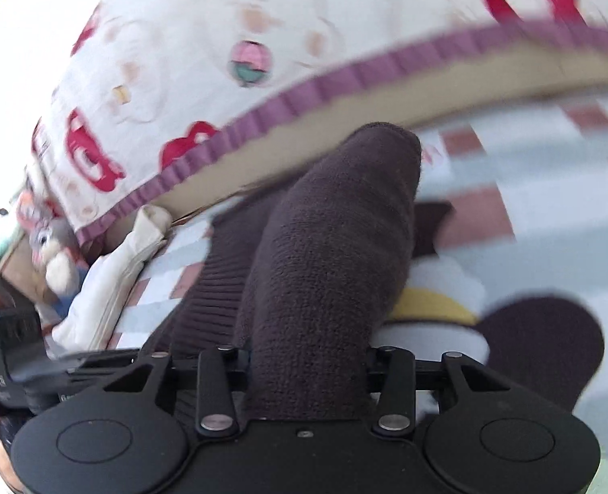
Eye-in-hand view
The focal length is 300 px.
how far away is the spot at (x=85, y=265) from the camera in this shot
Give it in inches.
Roughly 29.5 inches.
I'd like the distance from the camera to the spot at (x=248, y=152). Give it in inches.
About 20.6 inches from the camera.
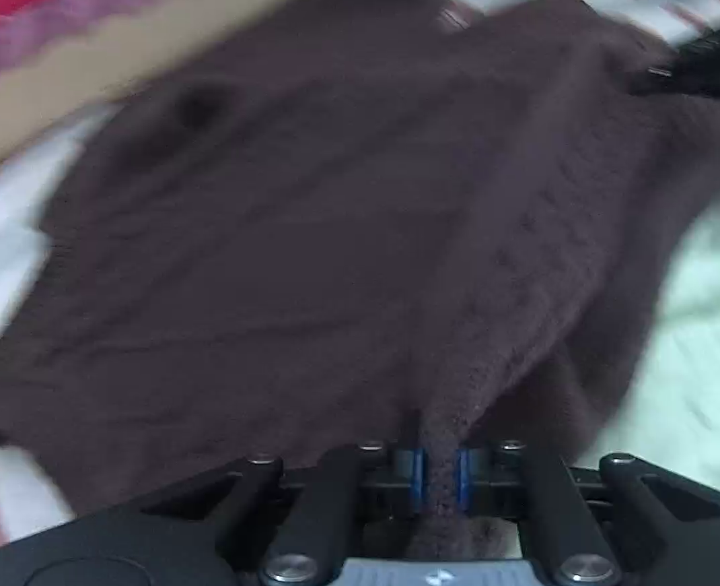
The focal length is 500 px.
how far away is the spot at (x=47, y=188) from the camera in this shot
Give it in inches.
Roughly 15.2 inches.
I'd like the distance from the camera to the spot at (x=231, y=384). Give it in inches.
About 9.7 inches from the camera.
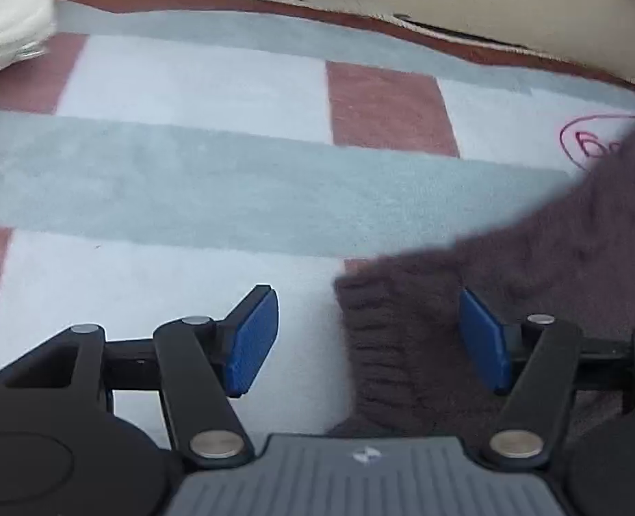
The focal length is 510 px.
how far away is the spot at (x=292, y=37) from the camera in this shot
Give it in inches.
Roughly 11.3 inches.
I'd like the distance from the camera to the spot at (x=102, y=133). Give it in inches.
About 8.8 inches from the camera.
